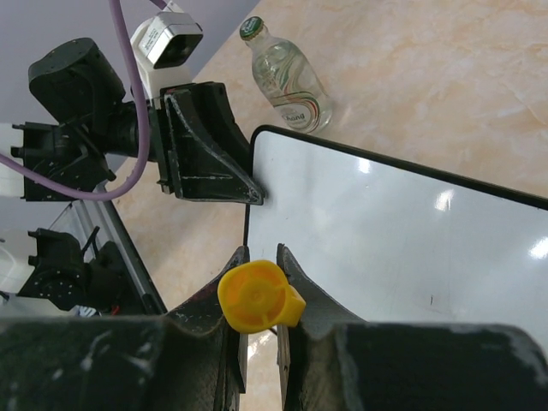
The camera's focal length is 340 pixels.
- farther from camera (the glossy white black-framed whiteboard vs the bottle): The bottle
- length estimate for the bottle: 6 in
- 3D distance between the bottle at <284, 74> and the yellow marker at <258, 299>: 13 in
